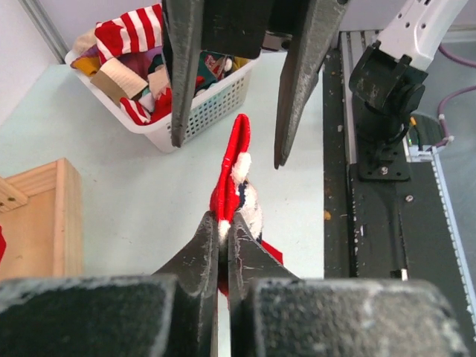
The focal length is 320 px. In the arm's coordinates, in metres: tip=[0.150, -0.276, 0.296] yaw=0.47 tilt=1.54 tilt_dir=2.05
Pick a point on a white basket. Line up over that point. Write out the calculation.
White basket: at (219, 100)
Where the gripper would land: (225, 217)
Gap right in the picture ≈ -0.054 m
Gap up in the picture ≈ 0.367 m
Picture right, in the arm's axes = (cos(yaw), sin(yaw)) = (cos(0.47), sin(0.47)) = (0.892, 0.453)
Picture up, in the arm's axes = (-sin(yaw), cos(yaw)) = (-0.453, 0.892)
Move = gap right × picture right + gap up × picture up = -0.054 × (0.892, 0.453) + 0.367 × (-0.453, 0.892) = (-0.214, 0.303) m
Goal = tip + move = (0.150, -0.276) + (-0.214, 0.303) = (-0.064, 0.027) m
Distance to move = √((-0.214)² + 0.303²) = 0.371 m
Lined up before the move (within 0.02 m)? 0.371 ≥ 0.02, so no
